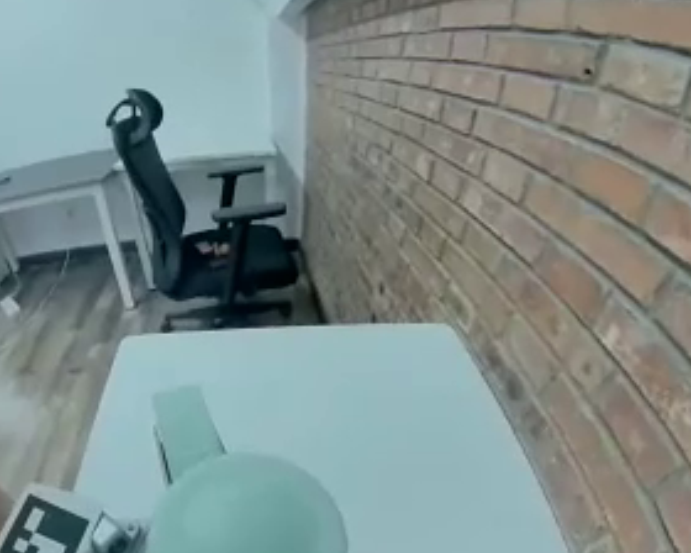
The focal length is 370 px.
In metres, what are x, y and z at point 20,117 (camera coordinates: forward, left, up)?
(1.787, 1.834, 1.140)

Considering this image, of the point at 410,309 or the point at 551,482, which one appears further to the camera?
the point at 410,309

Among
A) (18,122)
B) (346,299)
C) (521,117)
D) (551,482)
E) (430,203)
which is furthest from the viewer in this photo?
(18,122)

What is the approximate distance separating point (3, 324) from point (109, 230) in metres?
0.968

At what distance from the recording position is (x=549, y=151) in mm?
483

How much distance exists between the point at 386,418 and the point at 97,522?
0.386 m

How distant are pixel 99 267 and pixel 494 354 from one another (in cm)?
248.1

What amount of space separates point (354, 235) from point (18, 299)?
2.149 meters

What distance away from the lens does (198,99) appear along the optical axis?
6.780ft

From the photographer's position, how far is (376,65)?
106.1cm

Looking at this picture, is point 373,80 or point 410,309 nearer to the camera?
point 410,309

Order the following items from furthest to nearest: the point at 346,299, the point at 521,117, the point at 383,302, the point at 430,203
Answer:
the point at 346,299 > the point at 383,302 > the point at 430,203 > the point at 521,117

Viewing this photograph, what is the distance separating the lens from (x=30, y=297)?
1880mm

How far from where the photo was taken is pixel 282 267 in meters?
1.440

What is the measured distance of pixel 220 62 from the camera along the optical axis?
201.5 centimetres

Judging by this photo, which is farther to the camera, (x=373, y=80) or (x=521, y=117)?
(x=373, y=80)

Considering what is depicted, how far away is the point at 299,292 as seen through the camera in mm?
2098

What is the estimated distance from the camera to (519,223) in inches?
21.30

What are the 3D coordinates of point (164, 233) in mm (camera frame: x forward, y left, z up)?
(1282, 639, 185)

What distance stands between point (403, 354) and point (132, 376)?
0.435 metres

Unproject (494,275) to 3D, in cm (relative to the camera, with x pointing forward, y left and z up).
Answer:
(59.2, -22.7, 0.9)

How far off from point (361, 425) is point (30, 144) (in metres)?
2.617

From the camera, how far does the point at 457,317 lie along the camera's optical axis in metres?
0.688
